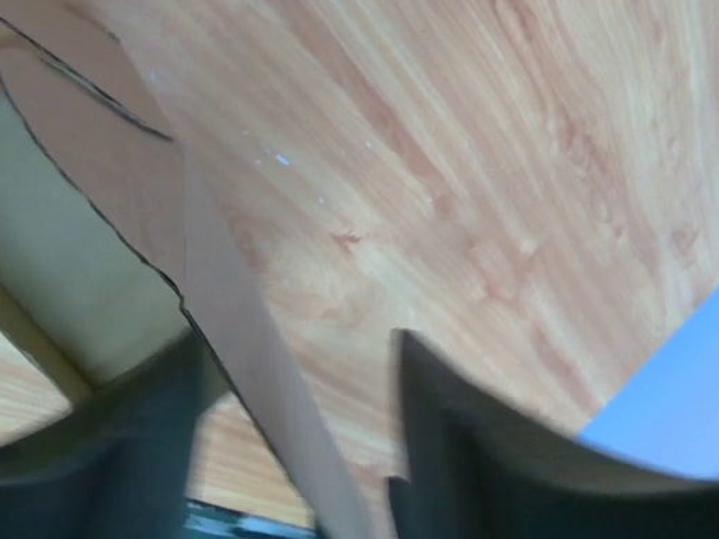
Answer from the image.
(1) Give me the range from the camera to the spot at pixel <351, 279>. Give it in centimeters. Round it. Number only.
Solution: 38
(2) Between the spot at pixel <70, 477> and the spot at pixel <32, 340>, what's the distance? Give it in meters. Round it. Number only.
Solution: 0.25
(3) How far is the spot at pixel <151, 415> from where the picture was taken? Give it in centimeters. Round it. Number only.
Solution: 9
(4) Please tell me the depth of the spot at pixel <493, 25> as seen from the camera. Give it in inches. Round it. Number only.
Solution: 14
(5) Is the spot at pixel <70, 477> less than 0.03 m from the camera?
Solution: No
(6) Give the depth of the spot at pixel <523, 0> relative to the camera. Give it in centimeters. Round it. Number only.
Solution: 35
